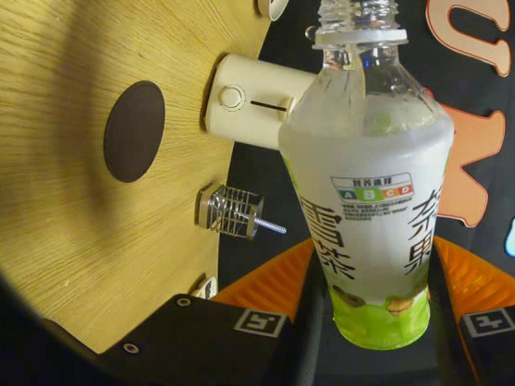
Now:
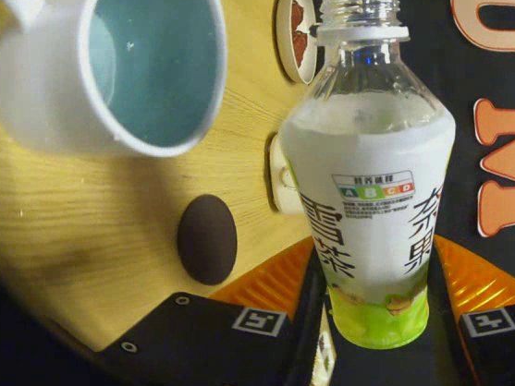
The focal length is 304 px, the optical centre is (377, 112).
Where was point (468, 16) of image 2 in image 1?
[440, 11]
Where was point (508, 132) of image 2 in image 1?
hidden
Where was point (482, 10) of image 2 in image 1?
[454, 11]
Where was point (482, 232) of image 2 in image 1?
hidden
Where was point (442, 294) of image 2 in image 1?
on the gripper
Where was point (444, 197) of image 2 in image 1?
hidden
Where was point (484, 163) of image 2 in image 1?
hidden
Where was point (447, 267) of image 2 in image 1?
on the gripper
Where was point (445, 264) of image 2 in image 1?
on the gripper
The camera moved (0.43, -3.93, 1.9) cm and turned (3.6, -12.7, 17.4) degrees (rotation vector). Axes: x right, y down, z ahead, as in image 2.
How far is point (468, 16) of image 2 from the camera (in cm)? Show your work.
Same point in image 1: (440, 11)
Lens distortion: too large to triangulate
Depth by eye ≈ 71.9 cm
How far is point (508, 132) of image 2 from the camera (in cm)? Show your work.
Same point in image 1: hidden, so can't triangulate
Depth by eye ≈ 63.6 cm
